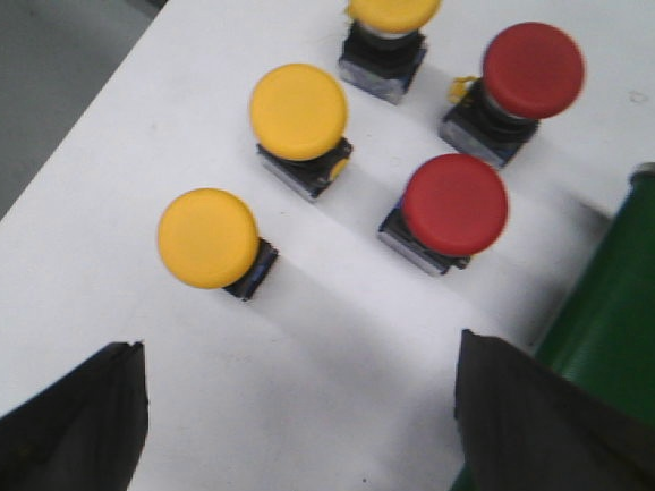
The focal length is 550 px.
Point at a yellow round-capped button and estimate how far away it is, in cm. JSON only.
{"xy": [206, 227], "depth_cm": 20.4}
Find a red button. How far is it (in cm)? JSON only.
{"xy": [453, 201], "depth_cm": 20.3}
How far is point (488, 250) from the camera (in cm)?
27.4
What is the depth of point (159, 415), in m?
0.268
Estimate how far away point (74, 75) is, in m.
1.143
